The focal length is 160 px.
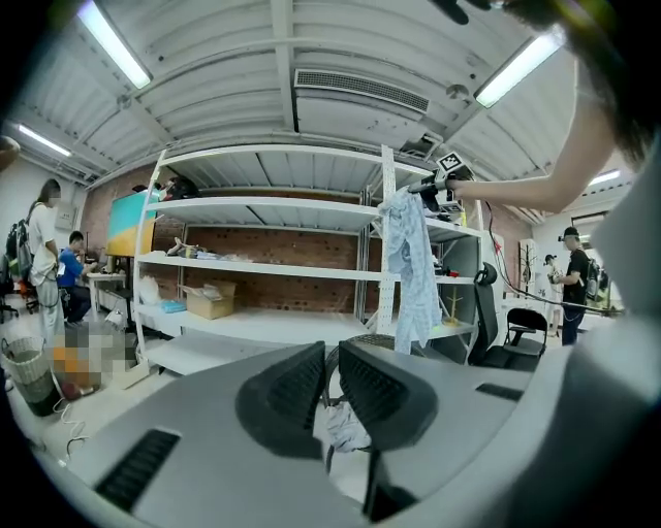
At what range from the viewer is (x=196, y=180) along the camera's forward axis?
4.078ft

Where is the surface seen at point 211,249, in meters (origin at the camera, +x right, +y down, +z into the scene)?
(-1.317, -0.189, 1.465)

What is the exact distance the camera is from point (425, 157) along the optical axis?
5.202 feet

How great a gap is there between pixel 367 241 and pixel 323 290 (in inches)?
26.33

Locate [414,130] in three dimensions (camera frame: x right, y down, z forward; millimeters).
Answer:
(894, -1462, 1240)

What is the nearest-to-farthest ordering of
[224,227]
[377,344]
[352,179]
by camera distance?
[377,344], [352,179], [224,227]

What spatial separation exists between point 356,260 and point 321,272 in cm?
80.4

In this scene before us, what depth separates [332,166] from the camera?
3.783ft

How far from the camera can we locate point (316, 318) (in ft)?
4.366

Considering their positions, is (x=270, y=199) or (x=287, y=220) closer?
(x=270, y=199)

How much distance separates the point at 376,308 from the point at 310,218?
116.0 cm

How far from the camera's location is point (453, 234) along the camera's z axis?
1.226 metres

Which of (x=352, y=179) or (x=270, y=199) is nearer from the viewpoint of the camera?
(x=270, y=199)

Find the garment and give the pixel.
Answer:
(413, 269)

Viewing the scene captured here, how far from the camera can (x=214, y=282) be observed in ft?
3.908

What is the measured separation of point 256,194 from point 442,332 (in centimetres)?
218.8

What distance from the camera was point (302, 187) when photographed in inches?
60.20

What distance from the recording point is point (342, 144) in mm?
1551
